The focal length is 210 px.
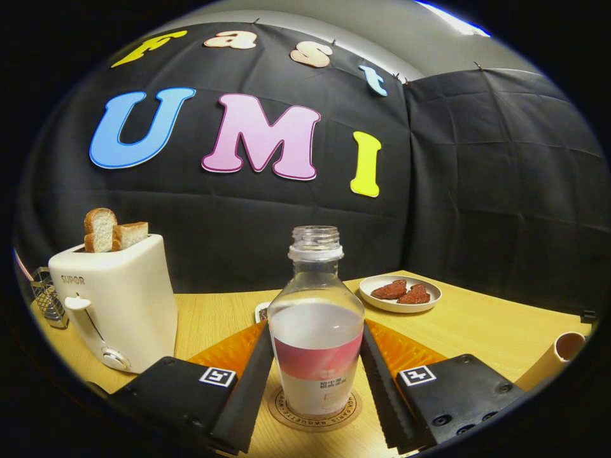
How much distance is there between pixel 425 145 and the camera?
91.1 cm

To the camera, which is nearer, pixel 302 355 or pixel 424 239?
pixel 302 355

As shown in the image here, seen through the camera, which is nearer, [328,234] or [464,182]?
[328,234]

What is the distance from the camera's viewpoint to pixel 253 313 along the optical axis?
0.351m

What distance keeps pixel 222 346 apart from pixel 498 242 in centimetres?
102.3

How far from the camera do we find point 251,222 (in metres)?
0.536

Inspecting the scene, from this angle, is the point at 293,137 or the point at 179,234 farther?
the point at 293,137

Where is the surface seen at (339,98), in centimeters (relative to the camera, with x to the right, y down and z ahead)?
(12.0, -59.6, 66.4)

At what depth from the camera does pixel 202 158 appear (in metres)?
0.451

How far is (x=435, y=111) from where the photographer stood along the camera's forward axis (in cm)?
84.8

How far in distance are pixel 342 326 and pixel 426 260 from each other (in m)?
0.978

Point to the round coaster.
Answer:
(316,422)

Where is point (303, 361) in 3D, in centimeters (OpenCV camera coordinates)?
(-0.3, 8.9, 9.9)

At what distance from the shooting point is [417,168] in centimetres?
93.5

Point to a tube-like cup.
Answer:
[557,358]

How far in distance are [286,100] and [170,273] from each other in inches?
26.09

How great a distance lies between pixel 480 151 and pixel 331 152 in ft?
2.501

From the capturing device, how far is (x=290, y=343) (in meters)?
0.102

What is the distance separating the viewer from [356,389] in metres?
0.158
